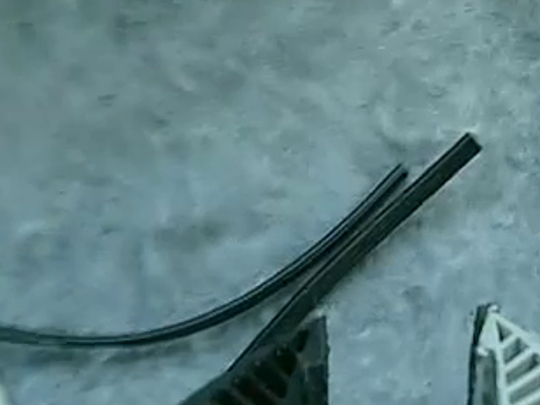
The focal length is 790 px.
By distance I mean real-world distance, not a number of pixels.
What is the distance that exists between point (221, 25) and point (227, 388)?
133mm

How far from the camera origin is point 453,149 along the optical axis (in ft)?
0.638

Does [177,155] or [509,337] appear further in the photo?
[177,155]

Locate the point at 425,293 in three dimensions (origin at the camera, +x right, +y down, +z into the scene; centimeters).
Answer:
(3.9, 2.3, 19.5)

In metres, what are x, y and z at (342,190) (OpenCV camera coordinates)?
(0.019, -0.003, 0.203)

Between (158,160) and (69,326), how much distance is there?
0.159 ft

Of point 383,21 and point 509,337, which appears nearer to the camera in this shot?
point 509,337

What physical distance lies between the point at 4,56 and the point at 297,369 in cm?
15.1

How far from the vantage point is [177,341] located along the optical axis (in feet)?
0.671

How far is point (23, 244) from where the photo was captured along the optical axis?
21.7 cm

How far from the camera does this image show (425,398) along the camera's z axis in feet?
0.626

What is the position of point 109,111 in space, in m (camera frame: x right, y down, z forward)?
(-0.042, -0.024, 0.221)

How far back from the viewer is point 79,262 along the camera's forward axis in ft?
0.699

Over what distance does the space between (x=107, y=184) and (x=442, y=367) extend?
99 millimetres

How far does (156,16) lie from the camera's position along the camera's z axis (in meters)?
0.224

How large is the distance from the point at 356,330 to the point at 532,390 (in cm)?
9.4

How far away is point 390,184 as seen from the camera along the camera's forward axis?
7.85 inches

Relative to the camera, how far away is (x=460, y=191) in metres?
0.197

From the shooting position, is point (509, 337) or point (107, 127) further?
point (107, 127)

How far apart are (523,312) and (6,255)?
5.28 inches

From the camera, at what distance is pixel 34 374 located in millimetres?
210
